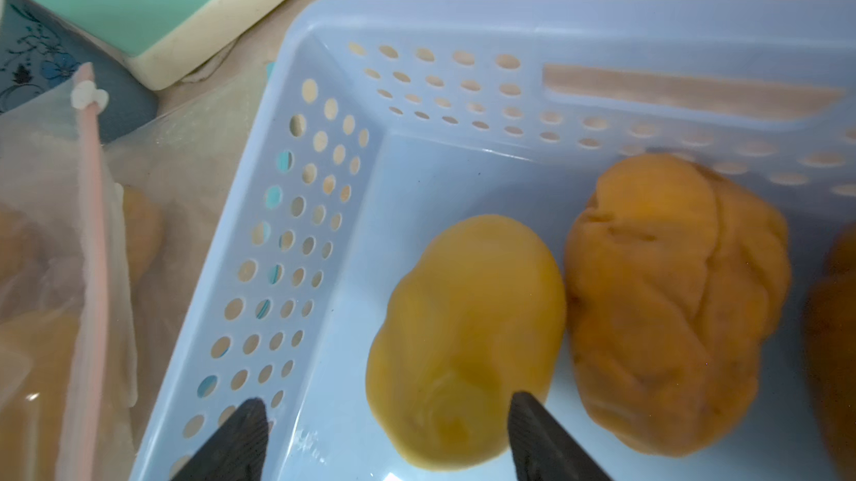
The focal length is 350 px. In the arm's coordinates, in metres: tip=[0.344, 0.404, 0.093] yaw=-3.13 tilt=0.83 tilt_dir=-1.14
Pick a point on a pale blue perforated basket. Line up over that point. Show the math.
Pale blue perforated basket: pixel (425, 122)
Spot straight below the gripper: (404, 409)
Gap right in the picture ≈ -0.004 m
Gap up in the picture ≈ 0.113 m
Picture right, in the arm's axes = (cos(yaw), sin(yaw)) = (cos(-3.13), sin(-3.13)) = (-1.000, -0.012)
Picture up, in the arm's axes = (-sin(yaw), cos(yaw)) = (0.012, -1.000)
Move = gap right * picture right + gap up * picture up = -0.004 * (-1.000, -0.012) + 0.113 * (0.012, -1.000) = (0.005, -0.113) m
New position = tip + move = (0.344, 0.404) + (0.005, -0.113) = (0.349, 0.291) m
Length of the move = sqrt(0.005^2 + (-0.113)^2) = 0.113 m
Lined up already (within 0.02 m)? 0.113 >= 0.02, so no
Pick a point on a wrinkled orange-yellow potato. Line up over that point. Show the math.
Wrinkled orange-yellow potato: pixel (676, 247)
Spot straight below the gripper: (404, 409)
Gap right in the picture ≈ 0.078 m
Gap up in the picture ≈ 0.042 m
Picture right, in the arm's axes = (cos(yaw), sin(yaw)) = (cos(-3.13), sin(-3.13)) = (-1.000, -0.012)
Picture up, in the arm's axes = (-sin(yaw), cos(yaw)) = (0.012, -1.000)
Move = gap right * picture right + gap up * picture up = 0.078 * (-1.000, -0.012) + 0.042 * (0.012, -1.000) = (-0.077, -0.043) m
New position = tip + move = (0.344, 0.404) + (-0.077, -0.043) = (0.267, 0.361) m
Length of the move = sqrt((-0.077)^2 + (-0.043)^2) = 0.088 m
Lined up already (within 0.02 m)? 0.088 >= 0.02, so no
